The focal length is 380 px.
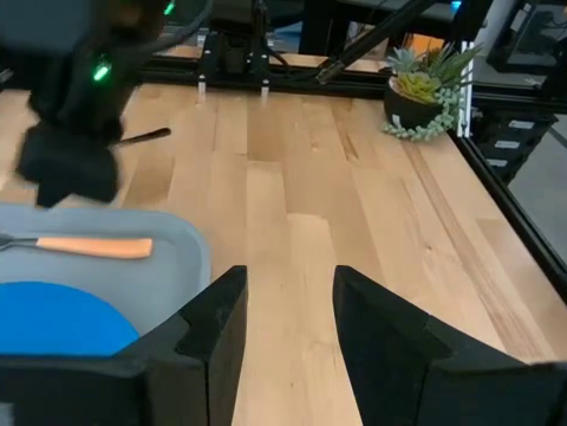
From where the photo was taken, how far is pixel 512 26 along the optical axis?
143.14 inches

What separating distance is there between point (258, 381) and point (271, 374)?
0.012m

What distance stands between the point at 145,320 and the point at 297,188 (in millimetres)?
252

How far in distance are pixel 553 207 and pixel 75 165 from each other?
2.576 metres

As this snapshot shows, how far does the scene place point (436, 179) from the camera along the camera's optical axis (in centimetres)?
56.0

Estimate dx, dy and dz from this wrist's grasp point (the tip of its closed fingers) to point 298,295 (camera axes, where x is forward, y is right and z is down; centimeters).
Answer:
(26.7, 1.2, 6.0)

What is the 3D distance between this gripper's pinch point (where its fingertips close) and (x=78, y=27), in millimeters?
172

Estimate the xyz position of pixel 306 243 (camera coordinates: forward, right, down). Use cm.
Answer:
(43.0, 2.5, 3.4)

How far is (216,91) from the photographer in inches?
26.33

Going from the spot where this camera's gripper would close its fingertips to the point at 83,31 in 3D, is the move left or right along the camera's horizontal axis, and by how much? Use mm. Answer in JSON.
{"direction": "left", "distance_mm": 103}

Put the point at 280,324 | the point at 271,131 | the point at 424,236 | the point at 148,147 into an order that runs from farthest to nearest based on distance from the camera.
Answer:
the point at 271,131 > the point at 148,147 > the point at 424,236 > the point at 280,324

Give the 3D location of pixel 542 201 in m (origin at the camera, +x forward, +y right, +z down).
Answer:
(2.262, 1.462, -0.063)

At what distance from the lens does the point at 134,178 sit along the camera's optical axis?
1.532ft

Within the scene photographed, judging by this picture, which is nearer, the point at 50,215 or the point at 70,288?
the point at 70,288

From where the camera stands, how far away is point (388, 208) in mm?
496

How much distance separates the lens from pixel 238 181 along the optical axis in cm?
49.1

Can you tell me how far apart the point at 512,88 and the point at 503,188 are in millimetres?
355

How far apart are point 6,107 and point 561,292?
0.765 metres

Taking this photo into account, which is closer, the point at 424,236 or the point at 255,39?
the point at 424,236

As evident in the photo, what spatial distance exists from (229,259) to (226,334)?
0.327m

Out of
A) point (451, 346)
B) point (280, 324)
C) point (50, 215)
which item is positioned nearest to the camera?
point (451, 346)

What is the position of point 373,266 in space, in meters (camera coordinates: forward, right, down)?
(0.418, 0.096, 0.058)

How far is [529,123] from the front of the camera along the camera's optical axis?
77.9cm

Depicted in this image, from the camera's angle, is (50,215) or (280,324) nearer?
(280,324)

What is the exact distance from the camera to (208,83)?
0.657 meters

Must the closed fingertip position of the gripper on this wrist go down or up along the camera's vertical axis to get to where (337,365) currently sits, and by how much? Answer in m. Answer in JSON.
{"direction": "down", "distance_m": 0.110}

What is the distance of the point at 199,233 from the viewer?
383 millimetres
